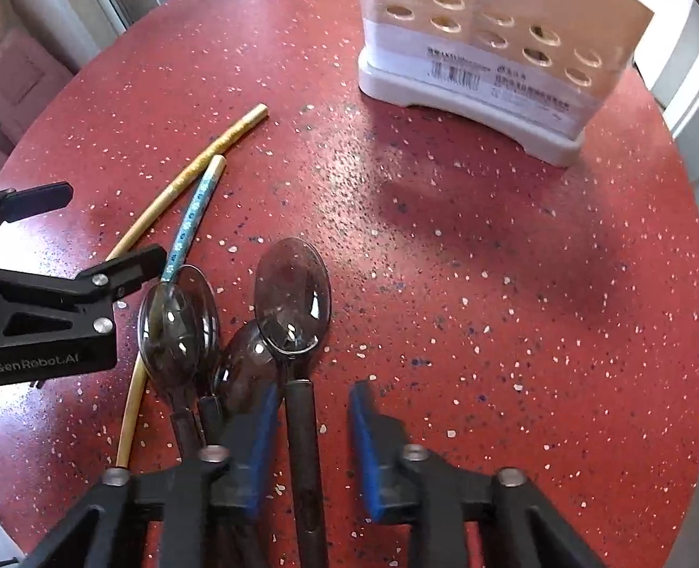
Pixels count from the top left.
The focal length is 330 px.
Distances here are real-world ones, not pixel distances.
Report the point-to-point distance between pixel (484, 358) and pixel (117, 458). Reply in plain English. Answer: Around 17.9 centimeters, point to point.
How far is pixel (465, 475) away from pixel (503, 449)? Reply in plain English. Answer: ~6.1 centimeters
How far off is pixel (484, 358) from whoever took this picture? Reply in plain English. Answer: 13.2 centimeters from the camera.
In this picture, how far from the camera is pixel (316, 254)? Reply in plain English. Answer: Close to 14.1 centimeters.
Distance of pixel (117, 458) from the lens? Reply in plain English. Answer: Around 11.3 centimeters.
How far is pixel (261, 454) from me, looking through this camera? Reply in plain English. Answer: About 7.8 centimeters from the camera.
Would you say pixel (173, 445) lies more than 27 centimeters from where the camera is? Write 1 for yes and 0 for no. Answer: 0
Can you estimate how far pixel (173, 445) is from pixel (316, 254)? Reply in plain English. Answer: Around 10.8 centimeters, point to point.
